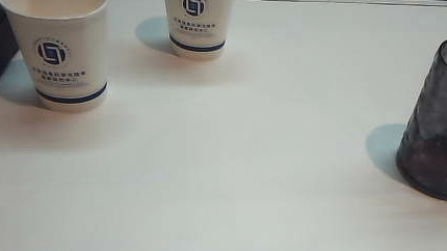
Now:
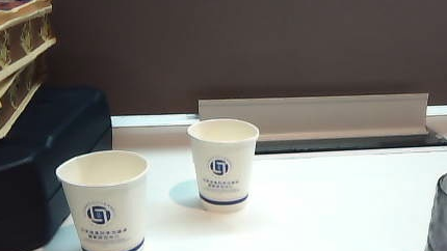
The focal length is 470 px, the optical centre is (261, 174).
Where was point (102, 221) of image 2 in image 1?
[56, 61]
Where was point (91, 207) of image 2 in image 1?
[42, 44]
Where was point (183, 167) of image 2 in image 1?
[152, 0]
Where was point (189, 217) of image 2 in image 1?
[158, 62]
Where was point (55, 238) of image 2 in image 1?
[5, 73]
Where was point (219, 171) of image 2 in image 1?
[193, 11]
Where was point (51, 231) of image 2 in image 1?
[0, 66]
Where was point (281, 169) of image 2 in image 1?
[263, 13]
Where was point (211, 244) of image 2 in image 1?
[181, 95]
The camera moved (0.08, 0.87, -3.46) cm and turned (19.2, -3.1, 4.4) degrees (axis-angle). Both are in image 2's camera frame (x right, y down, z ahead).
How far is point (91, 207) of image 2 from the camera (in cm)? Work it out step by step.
Match in image 1: (42, 44)
Lens distortion: small
Corrected for the turn = (42, 44) rotated by (-19.2, 3.1, -4.4) degrees = (75, 221)
Disparity in x = 75 - 91 = -16 px
Pixels from centre = 75 - 261 = -186 px
Depth = (focal length · move right - pixels from centre · move ahead) / disparity = (470 · 0.08 - (-186) · (-3.46)) / (-16) = (37.6 - 643.56) / (-16) = -605.96 / (-16) = 37.9 cm
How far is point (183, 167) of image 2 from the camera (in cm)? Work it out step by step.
Match in image 1: (152, 0)
Lens distortion: small
Corrected for the turn = (152, 0) rotated by (-19.2, 3.1, -4.4) degrees = (178, 173)
Disparity in y = 173 - 167 = 6 px, too small to triangulate
Depth by eye ≈ 61.4 cm
